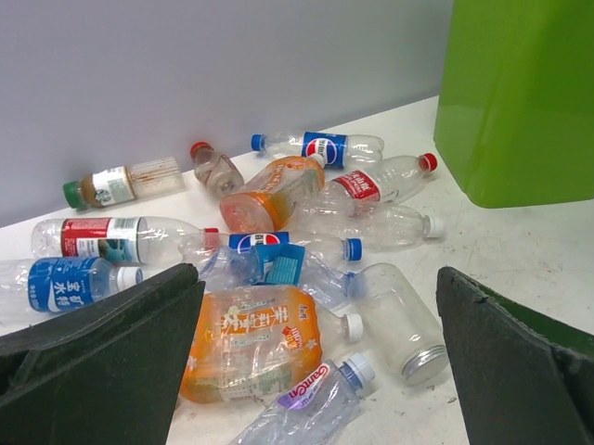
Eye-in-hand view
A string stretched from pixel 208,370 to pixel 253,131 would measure 19 inches.
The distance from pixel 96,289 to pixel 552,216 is 26 inches.
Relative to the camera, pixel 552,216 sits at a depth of 24 inches.
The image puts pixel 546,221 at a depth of 24 inches.
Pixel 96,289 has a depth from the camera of 19 inches.
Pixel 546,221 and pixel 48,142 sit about 30 inches from each other.
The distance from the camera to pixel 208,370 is 15 inches.
